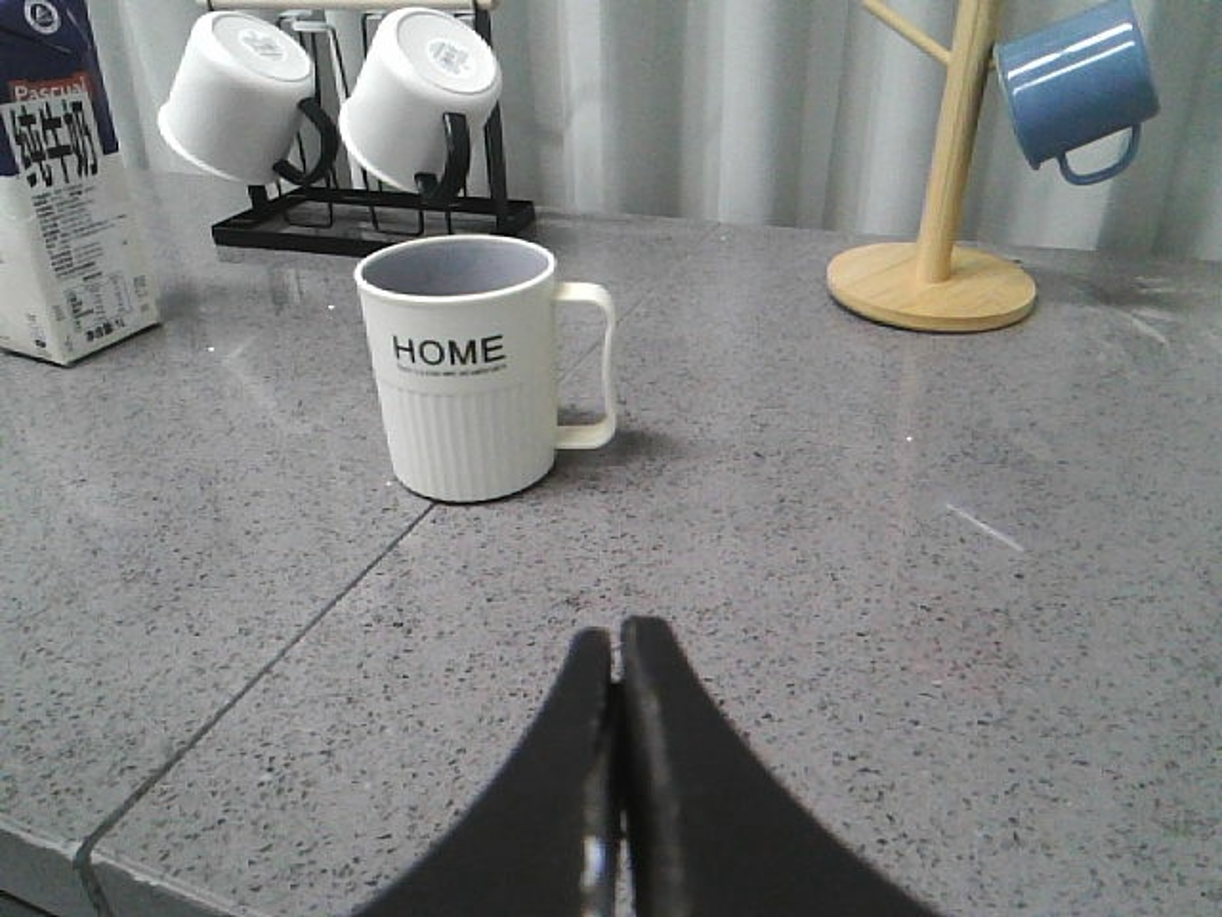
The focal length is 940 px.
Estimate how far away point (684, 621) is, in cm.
33.9
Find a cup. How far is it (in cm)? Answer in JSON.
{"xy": [461, 306], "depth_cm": 35.7}
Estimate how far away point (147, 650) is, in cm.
33.2
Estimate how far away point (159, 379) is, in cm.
52.8
